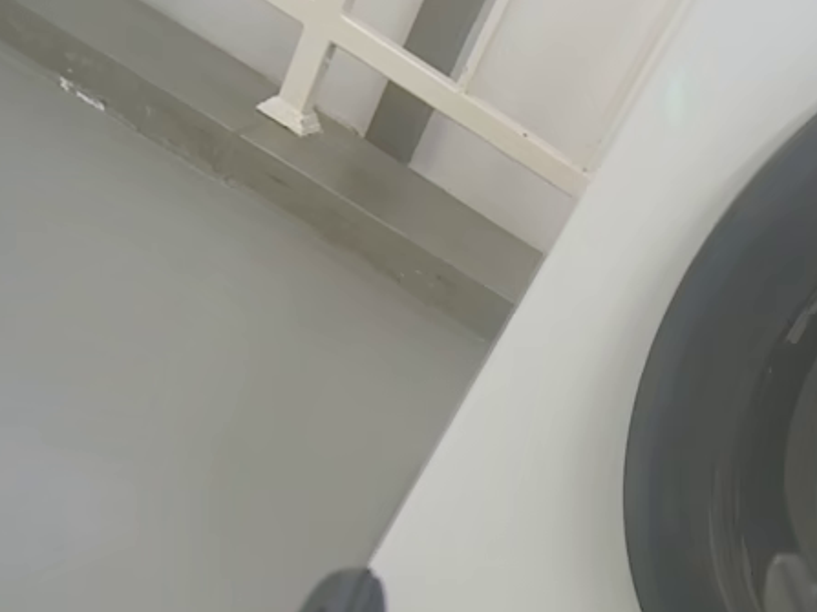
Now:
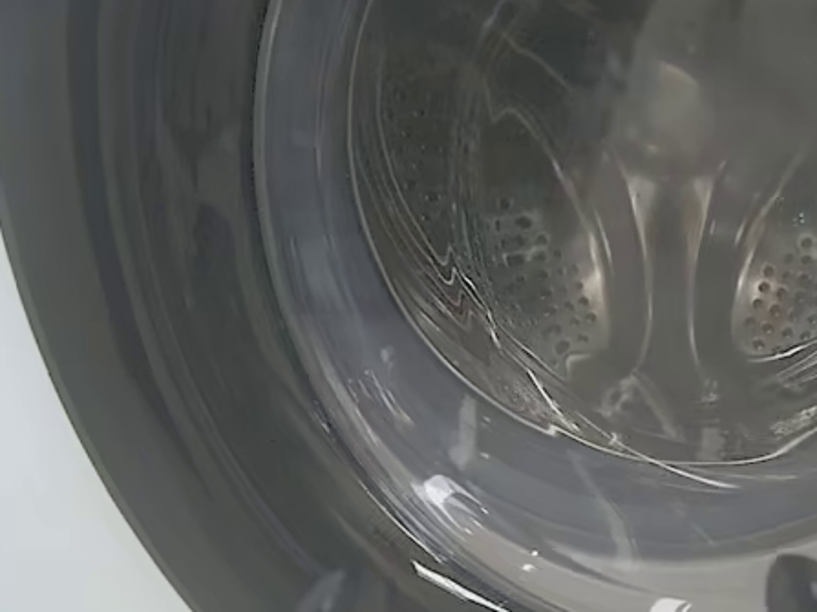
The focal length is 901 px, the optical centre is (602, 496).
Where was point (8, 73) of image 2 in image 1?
[750, 235]
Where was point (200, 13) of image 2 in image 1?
out of view
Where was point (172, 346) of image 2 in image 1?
[729, 448]
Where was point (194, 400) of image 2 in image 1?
[719, 490]
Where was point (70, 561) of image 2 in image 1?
[491, 549]
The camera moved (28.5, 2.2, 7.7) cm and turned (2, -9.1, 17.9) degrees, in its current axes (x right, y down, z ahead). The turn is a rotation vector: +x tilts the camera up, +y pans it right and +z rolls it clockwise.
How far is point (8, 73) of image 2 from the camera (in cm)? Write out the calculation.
In image 1: (750, 235)
Lens distortion: too large to triangulate
Depth ≈ 29.4 cm
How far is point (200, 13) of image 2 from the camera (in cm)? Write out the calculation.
In image 1: out of view, so can't triangulate
Depth ≈ 29.7 cm
